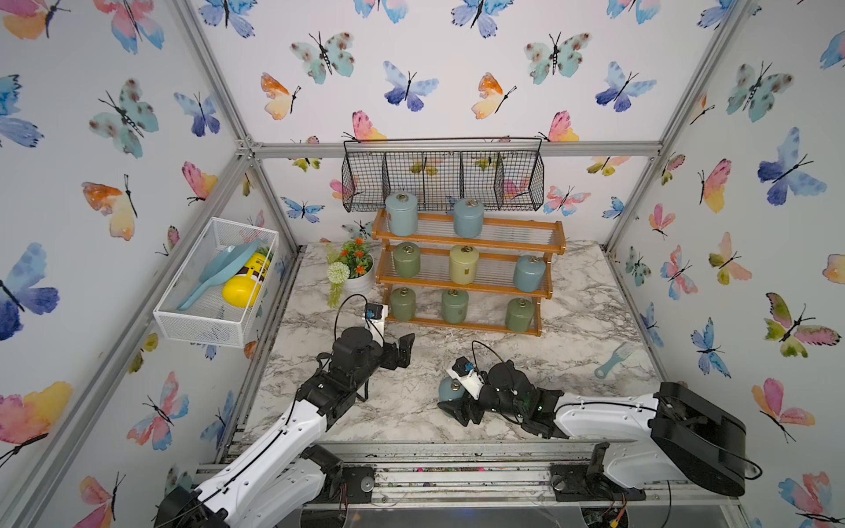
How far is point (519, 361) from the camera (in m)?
0.954
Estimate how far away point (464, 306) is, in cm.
96.2
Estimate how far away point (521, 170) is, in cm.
98.8
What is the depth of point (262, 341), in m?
1.050
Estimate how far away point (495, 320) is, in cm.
103.6
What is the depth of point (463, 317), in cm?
101.1
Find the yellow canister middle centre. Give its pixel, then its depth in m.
(463, 258), 0.881 m
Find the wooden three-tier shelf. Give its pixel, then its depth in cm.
(496, 280), 96.9 cm
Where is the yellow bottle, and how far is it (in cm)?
(242, 290), 70.8 cm
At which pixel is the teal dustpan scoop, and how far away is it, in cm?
(227, 263), 69.1 cm
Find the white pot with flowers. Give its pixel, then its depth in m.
(352, 274), 1.011 m
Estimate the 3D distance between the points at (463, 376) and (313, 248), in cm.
81.0
